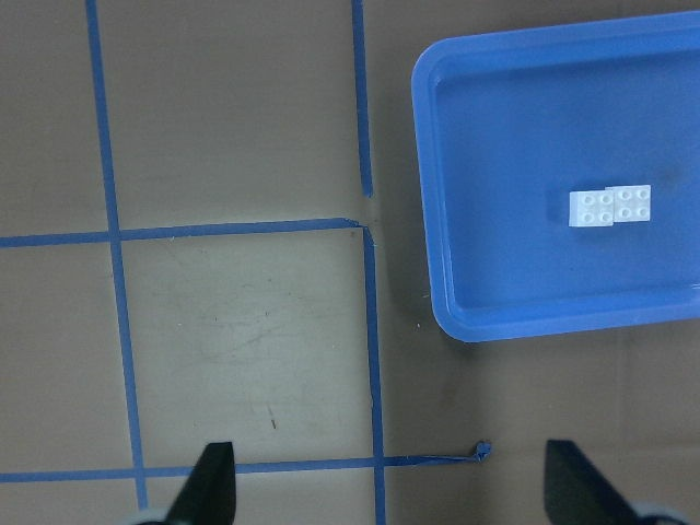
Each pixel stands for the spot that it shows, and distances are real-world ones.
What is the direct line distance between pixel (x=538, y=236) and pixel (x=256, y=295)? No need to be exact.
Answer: 27 centimetres
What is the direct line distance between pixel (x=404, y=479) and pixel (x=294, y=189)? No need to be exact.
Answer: 31 centimetres
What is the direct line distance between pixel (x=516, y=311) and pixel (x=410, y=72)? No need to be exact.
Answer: 24 centimetres
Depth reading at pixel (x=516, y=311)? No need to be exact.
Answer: 48 centimetres
